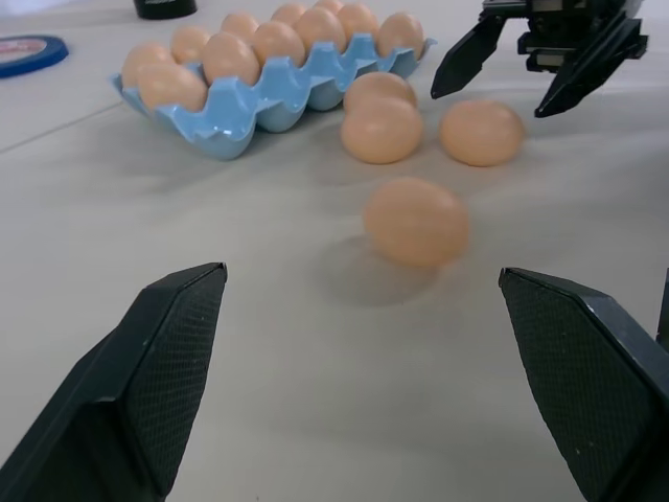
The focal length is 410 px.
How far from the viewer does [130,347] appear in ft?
0.206

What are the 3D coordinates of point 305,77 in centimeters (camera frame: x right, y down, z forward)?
(-2.0, -13.1, 30.6)

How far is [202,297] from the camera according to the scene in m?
0.086

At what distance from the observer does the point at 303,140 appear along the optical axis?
0.958 ft

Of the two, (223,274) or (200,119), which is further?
(200,119)

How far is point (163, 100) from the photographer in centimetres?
26.3

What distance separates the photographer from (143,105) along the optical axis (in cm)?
27.4

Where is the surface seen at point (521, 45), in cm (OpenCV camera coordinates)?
(13.3, -14.6, 28.6)

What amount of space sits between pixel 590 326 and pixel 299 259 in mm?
142

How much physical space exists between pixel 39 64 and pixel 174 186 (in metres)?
0.320

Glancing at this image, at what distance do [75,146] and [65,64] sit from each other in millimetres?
225

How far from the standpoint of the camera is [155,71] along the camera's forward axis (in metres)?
0.264

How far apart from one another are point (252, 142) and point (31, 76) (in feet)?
0.993

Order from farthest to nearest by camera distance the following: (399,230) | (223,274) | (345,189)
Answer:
(345,189)
(399,230)
(223,274)

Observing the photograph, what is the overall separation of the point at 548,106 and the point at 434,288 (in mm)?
135

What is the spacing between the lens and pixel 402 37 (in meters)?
0.328

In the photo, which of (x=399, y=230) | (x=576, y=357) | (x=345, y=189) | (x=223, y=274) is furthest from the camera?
(x=345, y=189)

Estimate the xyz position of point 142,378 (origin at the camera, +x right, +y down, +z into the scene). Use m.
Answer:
(-0.028, 0.019, 0.061)

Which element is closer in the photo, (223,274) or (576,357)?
(576,357)

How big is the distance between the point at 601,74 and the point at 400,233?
0.158m

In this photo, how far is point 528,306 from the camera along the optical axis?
90 mm

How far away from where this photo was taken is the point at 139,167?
27.4cm
